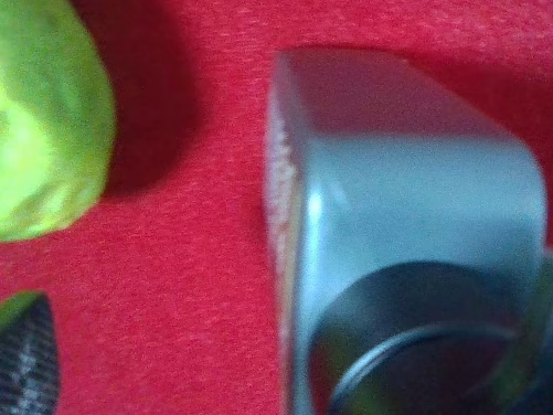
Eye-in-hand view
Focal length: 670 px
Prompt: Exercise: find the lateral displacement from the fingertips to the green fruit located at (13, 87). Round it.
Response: 6 centimeters left

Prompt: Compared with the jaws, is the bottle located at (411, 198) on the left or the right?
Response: right

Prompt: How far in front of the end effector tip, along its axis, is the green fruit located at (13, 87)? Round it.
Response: ~3 centimeters

